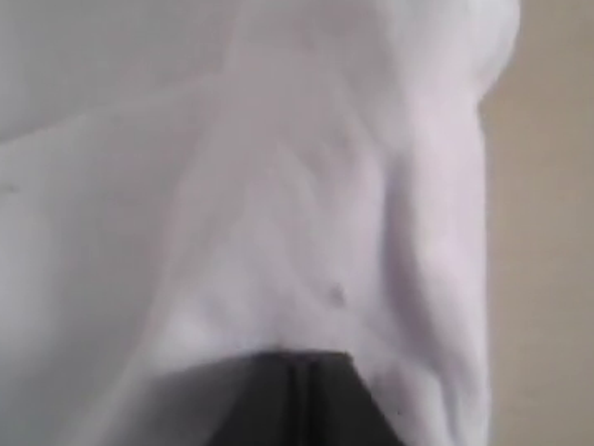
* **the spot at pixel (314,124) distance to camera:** 0.127 meters.
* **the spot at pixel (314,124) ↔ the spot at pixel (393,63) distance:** 0.016 meters.
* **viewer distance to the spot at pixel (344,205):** 0.125 meters.
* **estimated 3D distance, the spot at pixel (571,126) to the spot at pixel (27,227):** 0.092 meters.
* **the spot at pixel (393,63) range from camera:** 0.125 meters.
